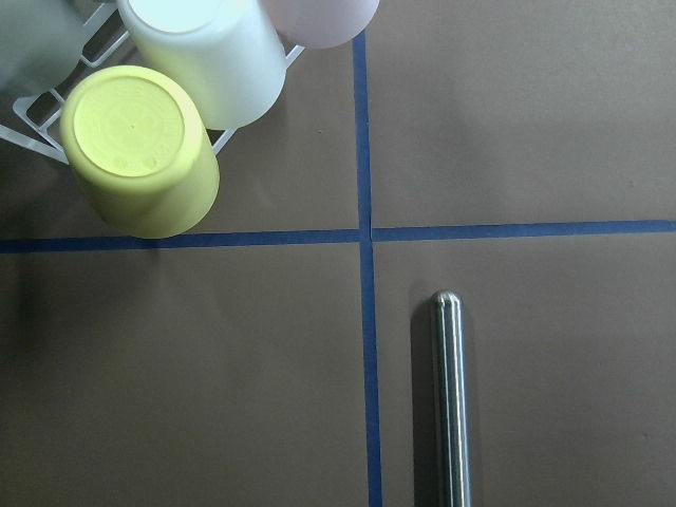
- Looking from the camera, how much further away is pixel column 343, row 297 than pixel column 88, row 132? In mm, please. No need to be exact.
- roughly 161 mm
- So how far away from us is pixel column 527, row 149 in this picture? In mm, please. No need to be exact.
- roughly 373 mm
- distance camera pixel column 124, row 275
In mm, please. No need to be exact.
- roughly 359 mm
